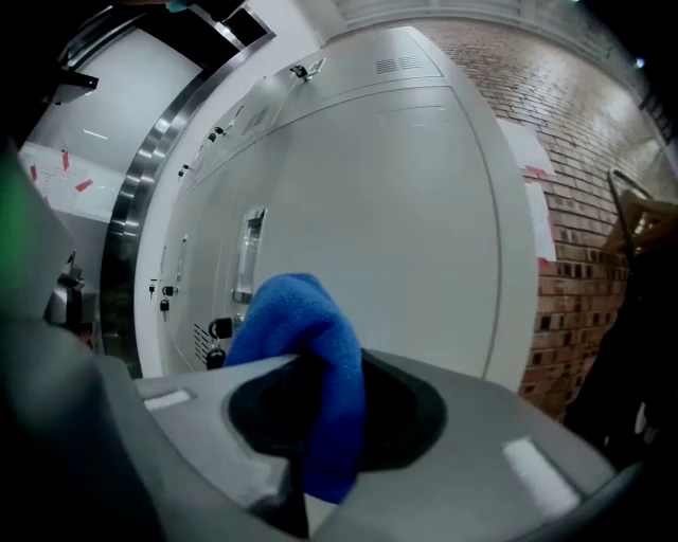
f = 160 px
Find the depth of the surface at x=270, y=309. Use cm.
Answer:
around 8.7 centimetres
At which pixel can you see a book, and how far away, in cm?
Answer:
I can't tell, because I don't see any book.
How much farther into the scene does the surface at x=308, y=122 lie than the cloth @ x=308, y=348 (cm)?
Answer:
around 8.2 centimetres
At which pixel can you see a pale door, and how far away, in cm?
Answer:
x=414, y=201, 10.4 centimetres
